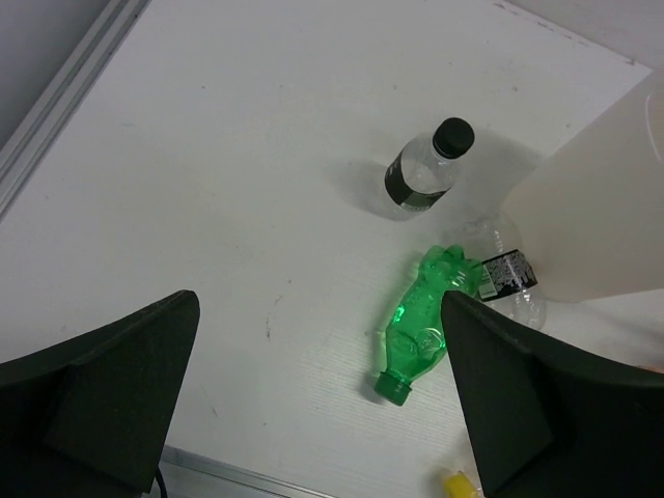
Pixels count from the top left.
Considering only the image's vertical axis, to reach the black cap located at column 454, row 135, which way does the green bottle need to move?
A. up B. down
A.
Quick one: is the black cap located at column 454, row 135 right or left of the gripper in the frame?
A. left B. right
B.
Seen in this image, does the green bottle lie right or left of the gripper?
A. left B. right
B.
